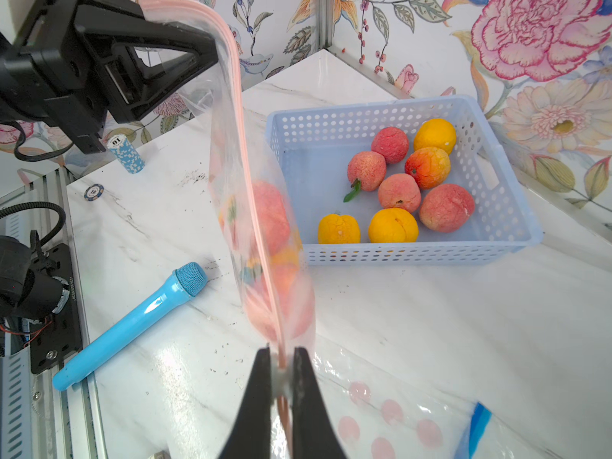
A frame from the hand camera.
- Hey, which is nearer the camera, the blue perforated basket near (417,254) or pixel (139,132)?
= blue perforated basket near (417,254)
